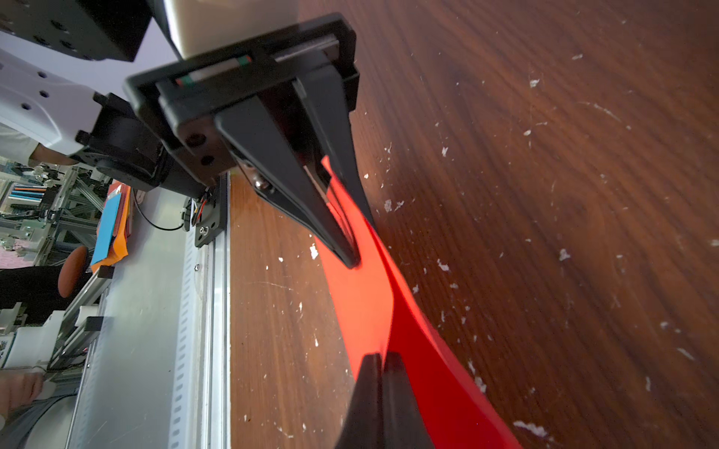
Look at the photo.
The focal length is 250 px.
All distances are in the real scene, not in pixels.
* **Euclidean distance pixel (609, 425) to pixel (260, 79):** 0.20 meters
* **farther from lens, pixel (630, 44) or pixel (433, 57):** pixel (433, 57)
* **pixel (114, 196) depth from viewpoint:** 0.70 meters
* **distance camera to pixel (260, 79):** 0.11 meters
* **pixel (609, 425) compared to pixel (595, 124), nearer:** pixel (609, 425)
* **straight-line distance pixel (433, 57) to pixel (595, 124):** 0.13 meters
